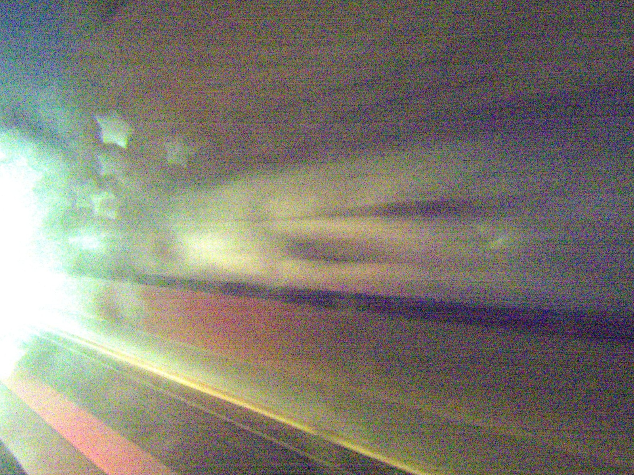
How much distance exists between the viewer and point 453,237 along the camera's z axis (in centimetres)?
318

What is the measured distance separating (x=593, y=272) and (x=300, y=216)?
8.12 feet

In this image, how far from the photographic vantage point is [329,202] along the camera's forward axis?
12.8 ft

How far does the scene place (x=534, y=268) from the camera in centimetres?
286

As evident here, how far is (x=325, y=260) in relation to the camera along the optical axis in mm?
3991

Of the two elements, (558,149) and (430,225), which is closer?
(558,149)

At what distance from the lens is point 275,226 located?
4.34 meters

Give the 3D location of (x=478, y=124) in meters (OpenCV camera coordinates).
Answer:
(1.19, -0.82, 3.00)

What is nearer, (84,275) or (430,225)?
(430,225)

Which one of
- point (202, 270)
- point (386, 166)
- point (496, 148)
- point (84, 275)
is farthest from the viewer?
point (84, 275)

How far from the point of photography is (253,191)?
4.51 metres

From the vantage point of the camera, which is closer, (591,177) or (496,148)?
(591,177)

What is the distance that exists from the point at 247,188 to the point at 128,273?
322cm

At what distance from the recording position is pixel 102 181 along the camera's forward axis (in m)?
6.86

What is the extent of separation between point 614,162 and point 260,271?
3.27 meters

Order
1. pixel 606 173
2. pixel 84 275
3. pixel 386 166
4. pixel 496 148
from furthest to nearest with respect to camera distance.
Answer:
pixel 84 275 > pixel 386 166 > pixel 496 148 > pixel 606 173

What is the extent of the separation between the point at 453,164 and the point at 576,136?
0.79 meters

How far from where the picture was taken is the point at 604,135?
258cm

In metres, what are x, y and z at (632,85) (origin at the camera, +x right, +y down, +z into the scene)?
(1.88, -0.89, 2.48)

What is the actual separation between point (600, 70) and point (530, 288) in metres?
1.43

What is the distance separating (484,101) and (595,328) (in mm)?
1646

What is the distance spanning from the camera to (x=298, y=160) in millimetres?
4042

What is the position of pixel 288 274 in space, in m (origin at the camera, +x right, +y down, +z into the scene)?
(-0.31, 0.38, 4.22)
